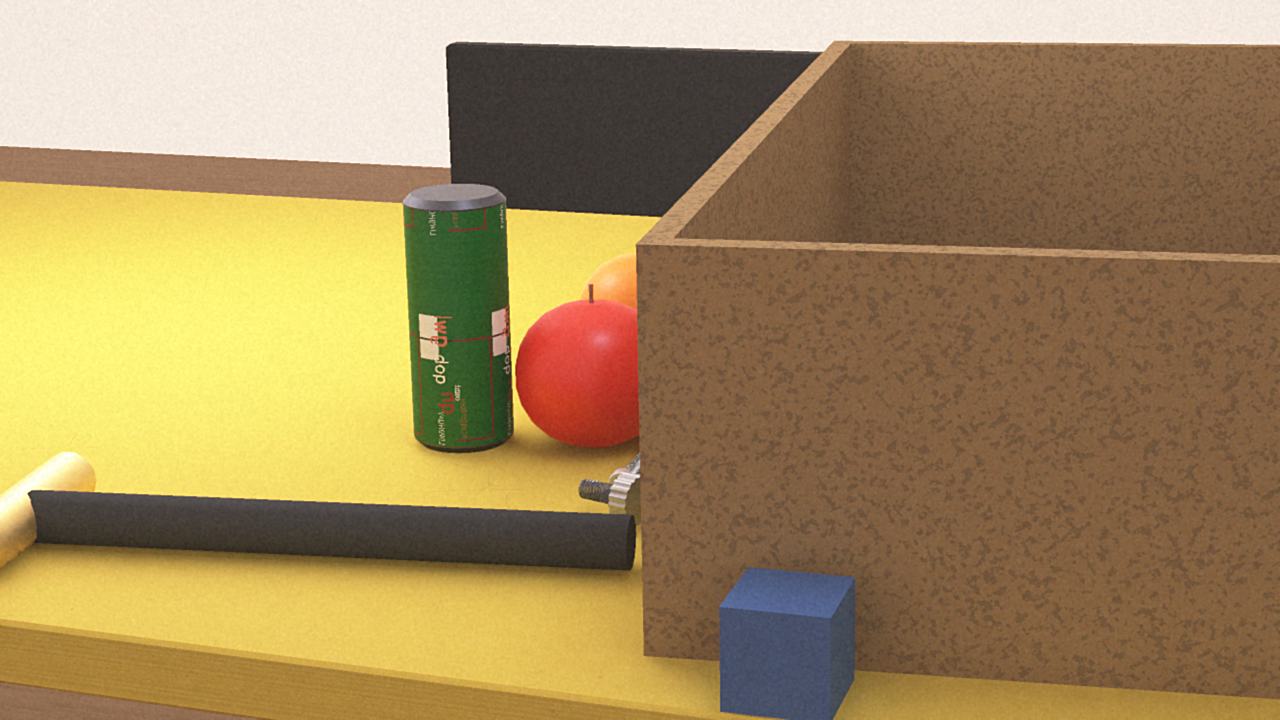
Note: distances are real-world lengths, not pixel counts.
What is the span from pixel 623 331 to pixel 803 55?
1.480 m

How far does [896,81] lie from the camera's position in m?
1.393

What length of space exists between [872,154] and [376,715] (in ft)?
2.112

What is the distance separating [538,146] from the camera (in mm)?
2688

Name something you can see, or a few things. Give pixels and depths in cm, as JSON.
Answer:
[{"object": "block", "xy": [787, 644], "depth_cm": 81.9}, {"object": "hammer", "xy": [301, 525], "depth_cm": 99.0}]

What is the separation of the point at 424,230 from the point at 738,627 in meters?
0.366

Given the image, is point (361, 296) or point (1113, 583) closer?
point (1113, 583)

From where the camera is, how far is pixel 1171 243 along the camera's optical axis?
4.540 feet

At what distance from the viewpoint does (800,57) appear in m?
2.549

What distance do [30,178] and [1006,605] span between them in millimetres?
5511

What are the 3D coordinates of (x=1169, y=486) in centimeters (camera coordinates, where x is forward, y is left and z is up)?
(82.4, -19.8, -4.7)

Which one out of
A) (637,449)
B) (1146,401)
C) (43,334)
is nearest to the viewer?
(1146,401)

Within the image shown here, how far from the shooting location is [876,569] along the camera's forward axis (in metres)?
0.857

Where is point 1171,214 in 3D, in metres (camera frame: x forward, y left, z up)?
(1.379, -0.333, 0.091)

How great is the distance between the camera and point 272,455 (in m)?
1.150

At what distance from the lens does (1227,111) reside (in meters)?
1.355

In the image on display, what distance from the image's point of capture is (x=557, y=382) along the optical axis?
1116 millimetres

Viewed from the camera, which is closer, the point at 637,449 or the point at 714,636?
the point at 714,636
